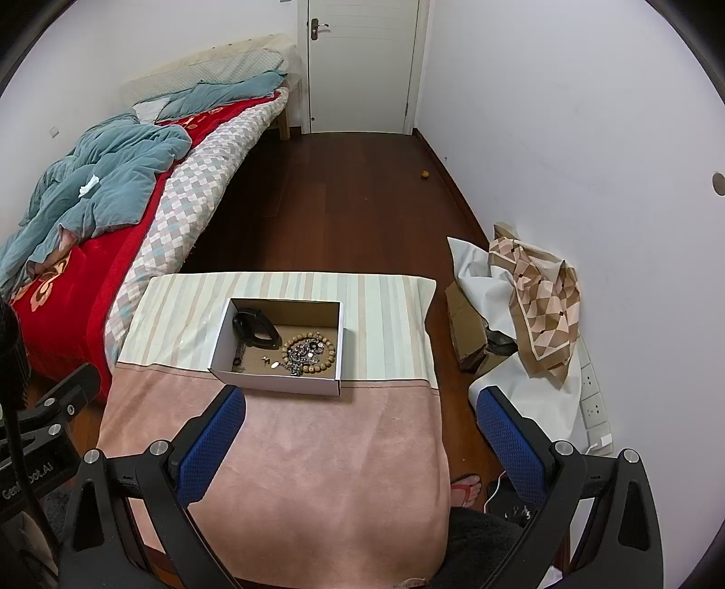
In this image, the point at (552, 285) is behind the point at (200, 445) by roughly 58.4 centimeters.
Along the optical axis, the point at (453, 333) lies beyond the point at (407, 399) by 48.1 centimeters.
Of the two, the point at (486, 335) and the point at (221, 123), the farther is the point at (221, 123).
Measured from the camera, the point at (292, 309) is 41.6 centimeters away.
